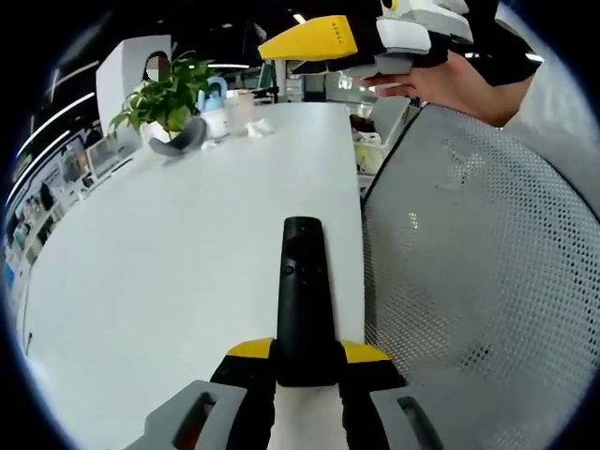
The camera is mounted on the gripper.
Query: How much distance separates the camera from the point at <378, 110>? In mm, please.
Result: 1153 millimeters
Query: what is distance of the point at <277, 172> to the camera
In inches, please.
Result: 11.8 inches
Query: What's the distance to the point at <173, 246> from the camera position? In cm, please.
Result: 18.7 centimeters
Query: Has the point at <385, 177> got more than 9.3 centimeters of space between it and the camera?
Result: yep
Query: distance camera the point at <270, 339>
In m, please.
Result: 0.100 meters
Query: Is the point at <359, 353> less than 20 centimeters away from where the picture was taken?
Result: yep
